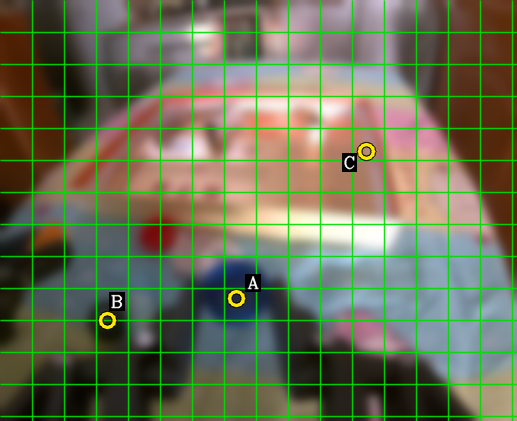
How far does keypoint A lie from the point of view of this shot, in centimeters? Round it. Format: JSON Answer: {"result_cm": 12}
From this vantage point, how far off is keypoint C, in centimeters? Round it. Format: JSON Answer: {"result_cm": 29}
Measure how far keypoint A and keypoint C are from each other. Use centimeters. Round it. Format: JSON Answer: {"result_cm": 23}
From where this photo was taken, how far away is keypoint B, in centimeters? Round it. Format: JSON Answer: {"result_cm": 16}
